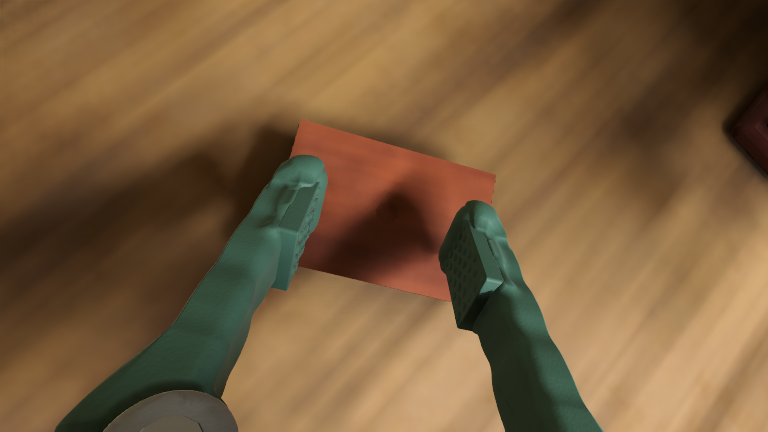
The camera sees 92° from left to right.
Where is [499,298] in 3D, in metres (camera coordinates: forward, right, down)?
(0.102, 0.032, 0.023)

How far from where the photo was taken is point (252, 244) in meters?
0.089

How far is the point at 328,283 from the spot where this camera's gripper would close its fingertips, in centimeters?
6.5

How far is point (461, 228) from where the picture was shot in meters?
0.129

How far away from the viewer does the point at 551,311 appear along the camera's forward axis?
201mm

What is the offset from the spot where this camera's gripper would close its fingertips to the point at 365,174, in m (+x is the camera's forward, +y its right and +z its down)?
(0.023, -0.009, -0.018)

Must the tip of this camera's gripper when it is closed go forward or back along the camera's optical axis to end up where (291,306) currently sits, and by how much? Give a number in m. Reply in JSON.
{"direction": "forward", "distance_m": 0.044}

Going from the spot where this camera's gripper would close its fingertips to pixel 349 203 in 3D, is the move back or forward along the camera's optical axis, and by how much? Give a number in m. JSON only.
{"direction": "forward", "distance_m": 0.020}

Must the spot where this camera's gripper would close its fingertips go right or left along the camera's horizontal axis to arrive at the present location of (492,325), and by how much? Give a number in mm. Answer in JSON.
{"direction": "right", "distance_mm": 29}

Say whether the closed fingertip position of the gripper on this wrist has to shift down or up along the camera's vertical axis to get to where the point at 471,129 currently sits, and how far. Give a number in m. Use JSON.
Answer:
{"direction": "up", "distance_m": 0.049}

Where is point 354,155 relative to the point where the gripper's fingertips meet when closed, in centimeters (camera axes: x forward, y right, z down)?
(2.4, -1.4, -2.6)

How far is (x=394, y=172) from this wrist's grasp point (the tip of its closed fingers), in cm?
3.2

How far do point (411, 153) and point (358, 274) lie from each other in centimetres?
5.8

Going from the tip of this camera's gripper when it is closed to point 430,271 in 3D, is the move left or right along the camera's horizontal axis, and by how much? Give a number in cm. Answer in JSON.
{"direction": "right", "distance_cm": 1.9}

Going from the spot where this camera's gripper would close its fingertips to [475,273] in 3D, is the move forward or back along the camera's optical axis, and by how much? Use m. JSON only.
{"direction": "back", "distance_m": 0.027}

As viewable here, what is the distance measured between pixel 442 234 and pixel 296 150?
7.2cm

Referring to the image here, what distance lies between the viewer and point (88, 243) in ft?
0.554

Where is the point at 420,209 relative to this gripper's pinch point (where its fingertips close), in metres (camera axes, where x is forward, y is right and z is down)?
(0.025, 0.015, -0.003)

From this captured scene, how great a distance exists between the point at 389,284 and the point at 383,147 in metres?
0.059

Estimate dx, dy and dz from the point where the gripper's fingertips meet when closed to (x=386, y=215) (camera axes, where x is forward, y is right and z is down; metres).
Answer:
(0.022, 0.000, 0.000)
